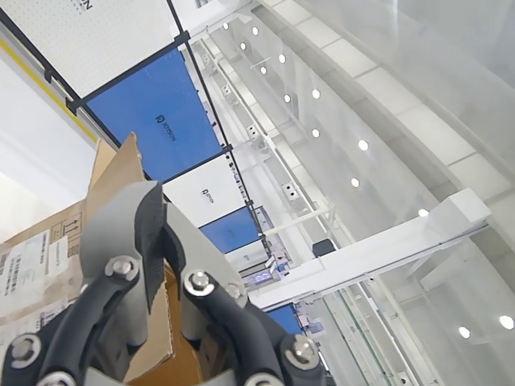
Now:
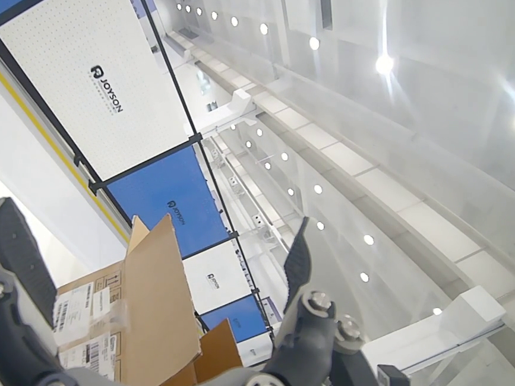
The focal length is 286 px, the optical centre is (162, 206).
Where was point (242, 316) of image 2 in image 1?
[236, 226]
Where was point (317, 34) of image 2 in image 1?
out of view
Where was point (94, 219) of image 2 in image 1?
[78, 143]
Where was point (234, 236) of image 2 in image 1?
[228, 150]
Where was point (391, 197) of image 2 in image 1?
[391, 99]
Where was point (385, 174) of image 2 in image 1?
[387, 74]
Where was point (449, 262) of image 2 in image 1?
[441, 166]
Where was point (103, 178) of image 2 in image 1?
[81, 95]
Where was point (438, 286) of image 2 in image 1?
[427, 189]
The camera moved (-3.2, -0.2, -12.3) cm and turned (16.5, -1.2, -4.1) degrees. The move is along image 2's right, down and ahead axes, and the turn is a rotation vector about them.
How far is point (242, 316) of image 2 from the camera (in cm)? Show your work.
In image 1: (236, 226)
Lens distortion: small
Corrected for the turn = (236, 226) rotated by (-16.5, 1.2, 4.1) degrees = (243, 319)
Disparity in y = 319 − 316 = 3 px, too small to triangulate
Depth ≈ 471.7 cm
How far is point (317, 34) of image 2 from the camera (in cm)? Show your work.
In image 1: out of view, so can't triangulate
Depth ≈ 860.9 cm
